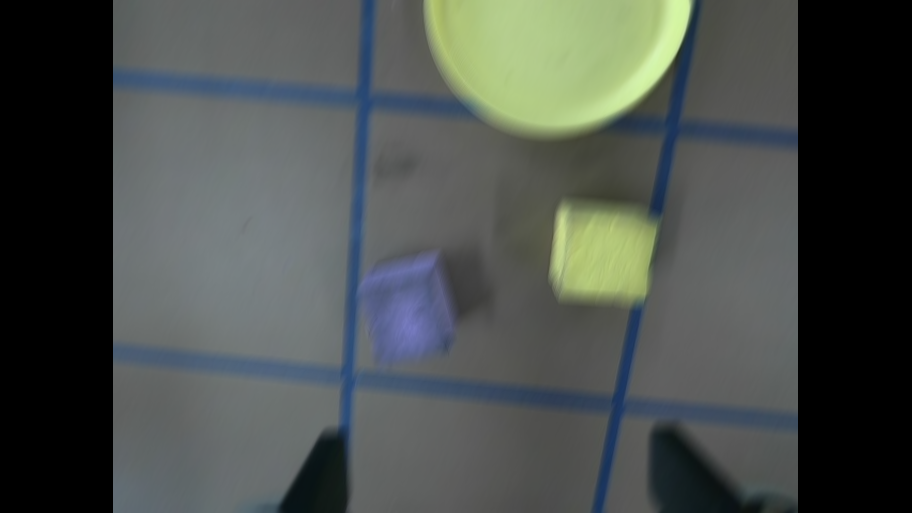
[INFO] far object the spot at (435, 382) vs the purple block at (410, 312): spot at (435, 382)
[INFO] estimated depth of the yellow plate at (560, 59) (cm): 36.8
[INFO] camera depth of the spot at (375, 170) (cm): 39.7
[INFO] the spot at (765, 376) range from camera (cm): 42.2
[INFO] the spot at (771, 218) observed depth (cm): 39.0
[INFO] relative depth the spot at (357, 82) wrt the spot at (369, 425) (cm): -6.9
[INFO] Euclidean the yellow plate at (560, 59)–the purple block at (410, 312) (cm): 21.9
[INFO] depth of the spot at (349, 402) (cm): 44.6
